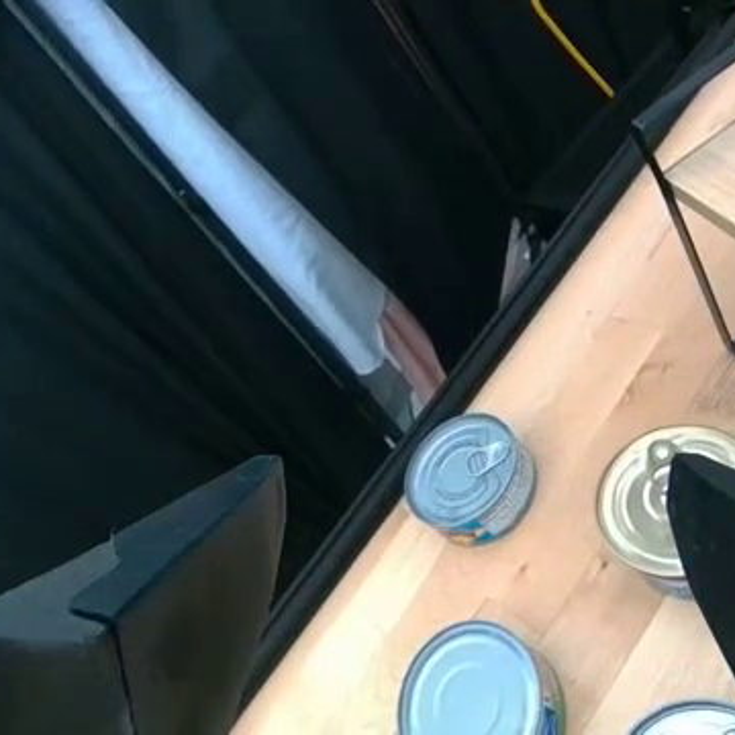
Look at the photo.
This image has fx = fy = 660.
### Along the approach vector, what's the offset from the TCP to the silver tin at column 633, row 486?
218 mm

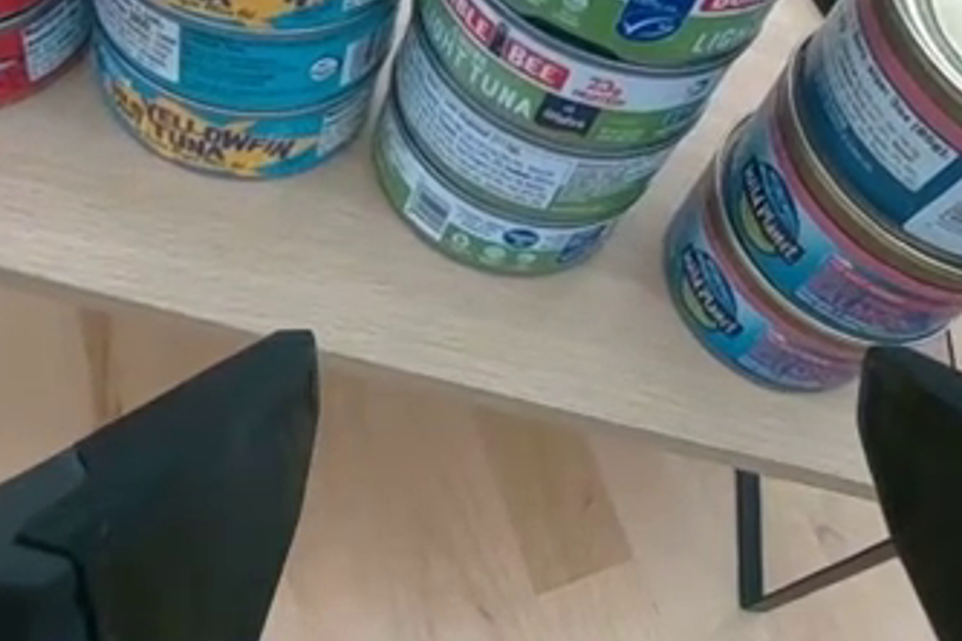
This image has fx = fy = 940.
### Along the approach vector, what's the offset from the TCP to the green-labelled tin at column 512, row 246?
153 mm

